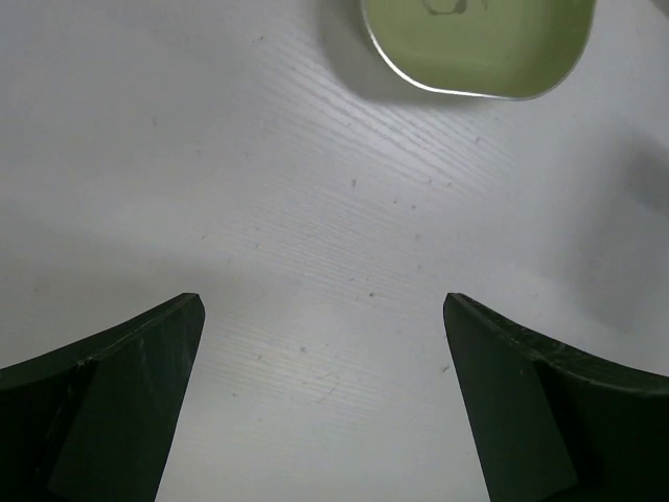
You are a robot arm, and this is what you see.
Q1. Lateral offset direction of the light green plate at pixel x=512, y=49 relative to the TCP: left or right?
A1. right

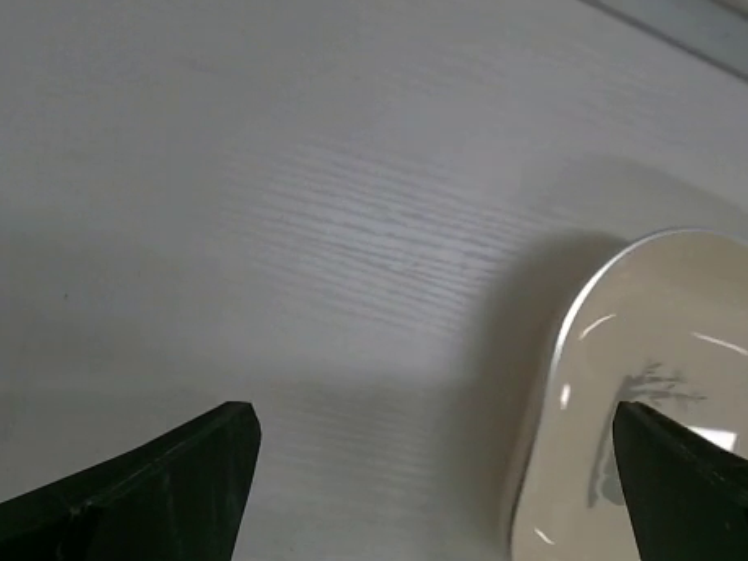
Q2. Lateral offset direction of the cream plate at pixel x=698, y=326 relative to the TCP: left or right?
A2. right

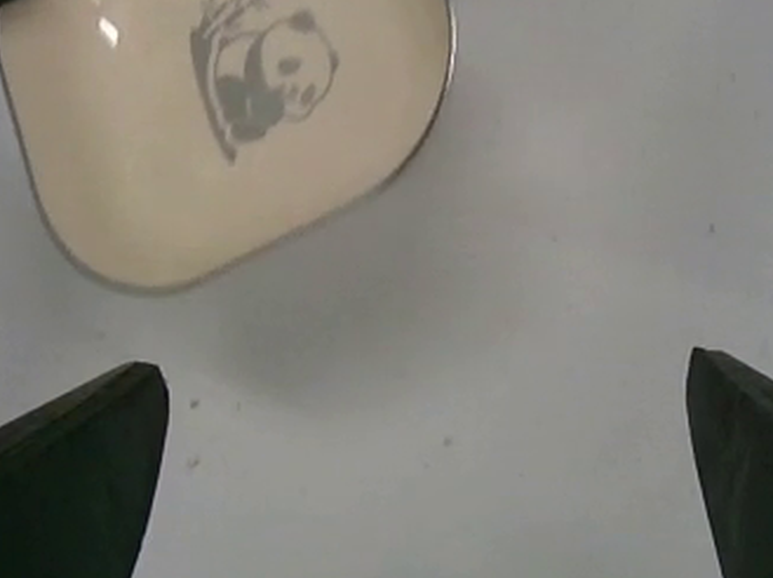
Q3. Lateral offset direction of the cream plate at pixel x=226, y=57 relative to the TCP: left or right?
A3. left

